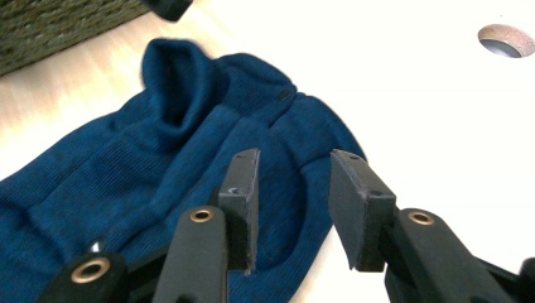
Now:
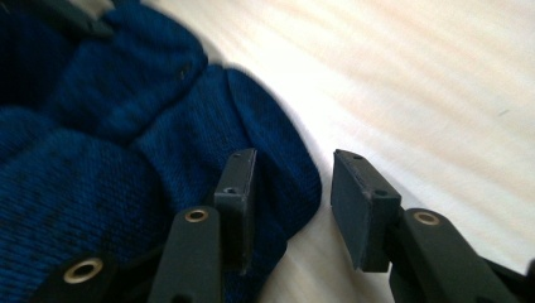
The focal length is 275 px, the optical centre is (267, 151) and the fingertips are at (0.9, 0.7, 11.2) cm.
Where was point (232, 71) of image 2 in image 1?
[309, 96]
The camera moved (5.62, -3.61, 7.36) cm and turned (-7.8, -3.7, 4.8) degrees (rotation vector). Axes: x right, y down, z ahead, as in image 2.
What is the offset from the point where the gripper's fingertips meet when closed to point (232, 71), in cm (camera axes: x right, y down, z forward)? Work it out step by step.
Match in image 1: (309, 96)
Lens distortion: small
Without the rotation = (309, 96) rotated by (7.8, 3.7, -4.8) degrees = (323, 51)
Disparity in x = 323 − 232 = 91 px
Pixels from centre = 323 − 267 = 56 px
Depth = (focal length × move right − pixels from centre × move ahead) / disparity = (275 × 5.62 − 56 × 7.36) / 91 = (1545.5 − 412.16) / 91 = 1133.34 / 91 = 12.5 cm
Right of the camera = (x − centre x) × depth / focal length = (232 − 267) × 12.5 / 275 = -1.6 cm
Down from the camera = (y − centre y) × depth / focal length = (71 − 151) × 12.5 / 275 = -3.6 cm
Offset = (right, down, depth) − fingertips = (-1.6, -3.6, 12.5) − (0.9, 0.7, 11.2) = (-2.5, -4.3, 1.3) cm
Would closing now pinch that exact spot? no
